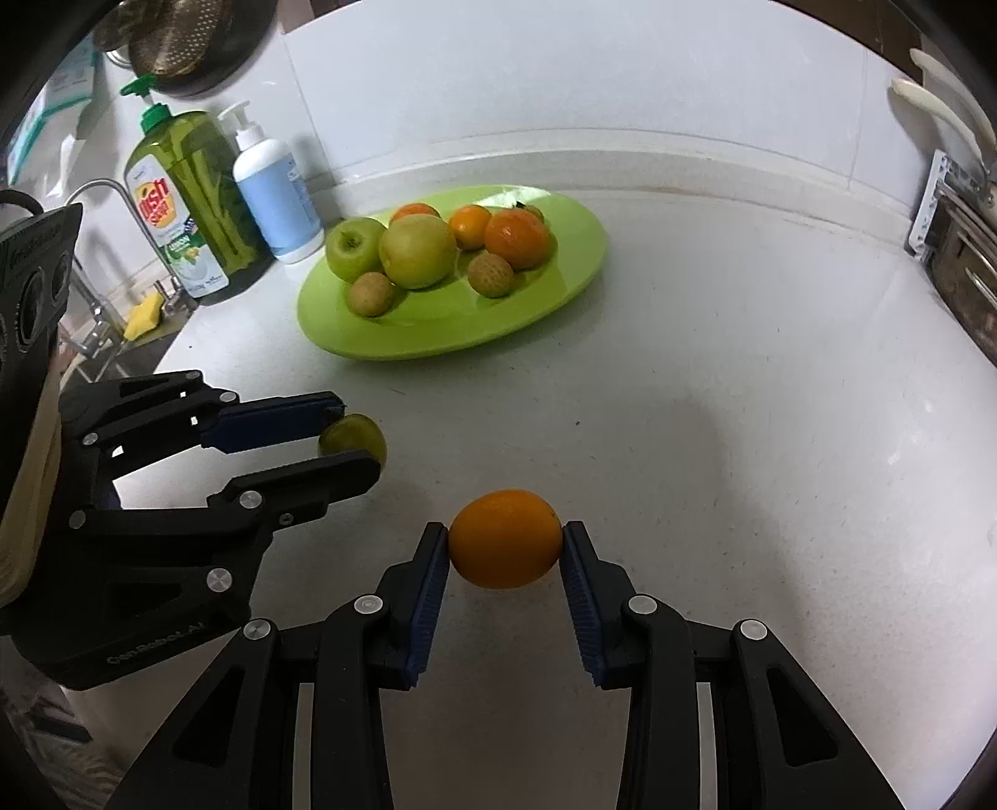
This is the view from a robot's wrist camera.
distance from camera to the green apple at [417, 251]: 209mm
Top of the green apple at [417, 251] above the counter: 48mm
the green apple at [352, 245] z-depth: 225mm
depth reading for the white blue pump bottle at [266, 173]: 237mm
